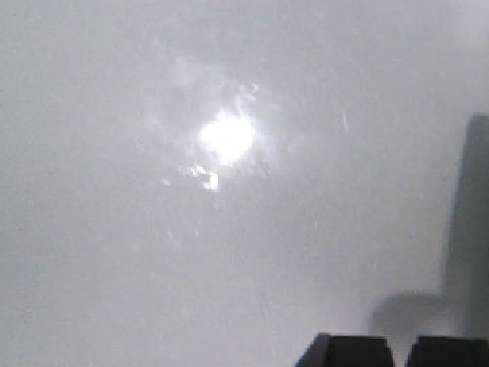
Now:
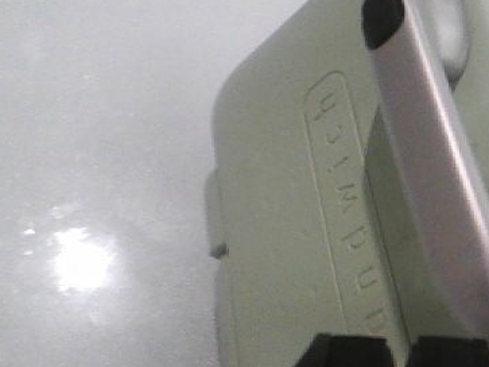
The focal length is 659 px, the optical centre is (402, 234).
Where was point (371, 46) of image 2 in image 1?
out of view
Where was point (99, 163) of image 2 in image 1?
[421, 23]
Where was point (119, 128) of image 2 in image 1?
out of view
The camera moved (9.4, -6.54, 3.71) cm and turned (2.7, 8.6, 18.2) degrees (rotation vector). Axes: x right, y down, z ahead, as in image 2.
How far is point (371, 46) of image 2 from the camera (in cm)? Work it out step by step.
Same point in image 1: out of view, so can't triangulate
Depth ≈ 18.5 cm
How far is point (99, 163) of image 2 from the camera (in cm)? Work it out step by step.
Same point in image 1: (421, 23)
Lens distortion: small
Corrected for the turn = (421, 23) rotated by (-2.7, -8.6, -18.2) degrees = (261, 74)
Shift in x = 261 - 99 = 162 px
Pixels from centre = 261 - 402 = -141 px
Depth = (focal length * move right - pixels from centre * move ahead) / shift = (659 * 9.4 - (-141) * 3.71) / 162 = (6194.6 - (-523.11)) / 162 = 6717.71 / 162 = 41.5 cm
